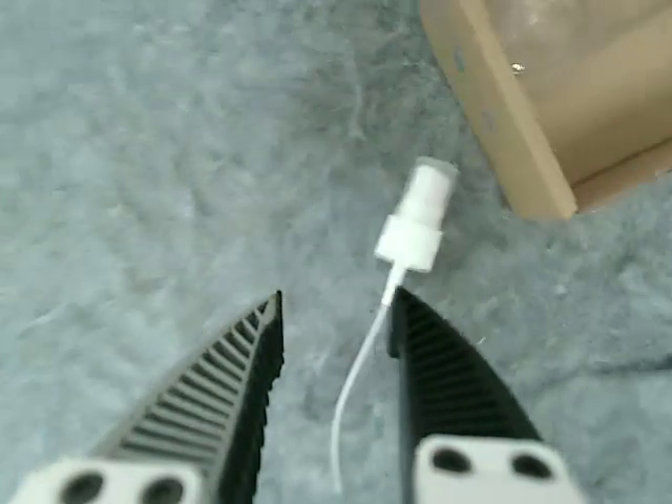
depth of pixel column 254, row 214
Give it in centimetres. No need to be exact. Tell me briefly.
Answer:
The range from the camera to pixel column 254, row 214 is 21 cm.
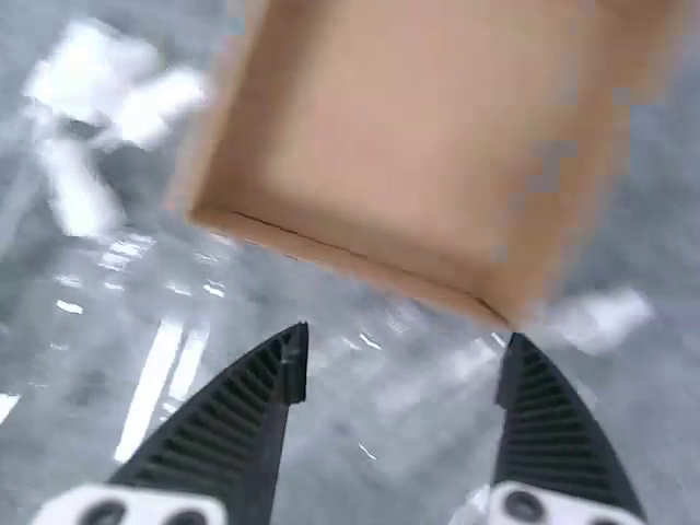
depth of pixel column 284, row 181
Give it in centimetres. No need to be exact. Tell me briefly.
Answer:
The range from the camera to pixel column 284, row 181 is 25 cm.
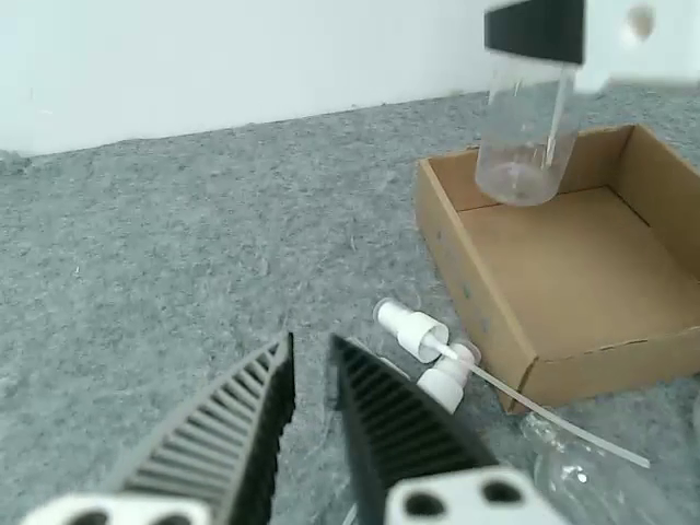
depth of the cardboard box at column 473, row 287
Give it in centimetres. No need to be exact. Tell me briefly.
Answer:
The range from the camera to the cardboard box at column 473, row 287 is 26 cm.
